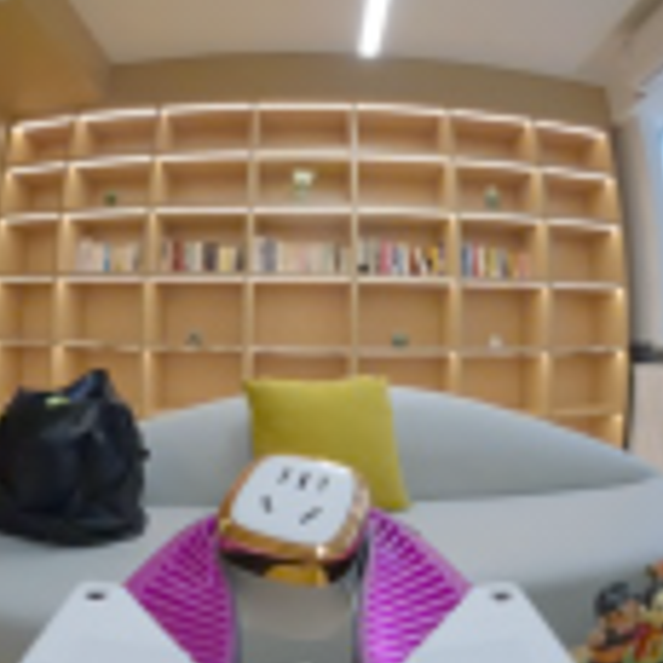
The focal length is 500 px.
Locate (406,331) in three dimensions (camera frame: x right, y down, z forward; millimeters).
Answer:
(423, 1, 2827)

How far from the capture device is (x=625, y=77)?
2364mm

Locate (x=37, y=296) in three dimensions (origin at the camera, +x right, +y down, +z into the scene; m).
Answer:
(-1.805, -0.203, 2.730)

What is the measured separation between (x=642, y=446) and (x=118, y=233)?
11.185ft

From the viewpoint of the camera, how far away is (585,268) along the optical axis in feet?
9.865

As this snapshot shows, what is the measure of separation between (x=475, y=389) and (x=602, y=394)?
2.997ft

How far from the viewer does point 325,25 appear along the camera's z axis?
2350mm

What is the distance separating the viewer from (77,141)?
2.562m

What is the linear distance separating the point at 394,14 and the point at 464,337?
1834mm

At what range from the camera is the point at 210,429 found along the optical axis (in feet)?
4.303

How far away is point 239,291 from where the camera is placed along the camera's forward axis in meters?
2.805

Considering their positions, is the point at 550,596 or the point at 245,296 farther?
the point at 245,296

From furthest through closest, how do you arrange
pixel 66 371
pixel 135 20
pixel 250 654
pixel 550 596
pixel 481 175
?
pixel 481 175 > pixel 66 371 > pixel 135 20 > pixel 550 596 > pixel 250 654

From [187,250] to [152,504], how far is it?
6.180ft

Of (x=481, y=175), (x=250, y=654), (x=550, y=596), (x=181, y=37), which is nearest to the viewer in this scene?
(x=250, y=654)

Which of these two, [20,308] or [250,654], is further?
[20,308]

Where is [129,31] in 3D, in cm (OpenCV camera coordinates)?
(-107.5, -162.7, 222.4)

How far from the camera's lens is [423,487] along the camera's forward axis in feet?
4.369

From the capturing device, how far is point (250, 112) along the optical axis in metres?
2.598

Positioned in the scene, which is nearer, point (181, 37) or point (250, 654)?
point (250, 654)

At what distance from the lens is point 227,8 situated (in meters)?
2.145

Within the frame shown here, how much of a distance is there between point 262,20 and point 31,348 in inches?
91.77

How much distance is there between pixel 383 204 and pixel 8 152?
2336mm
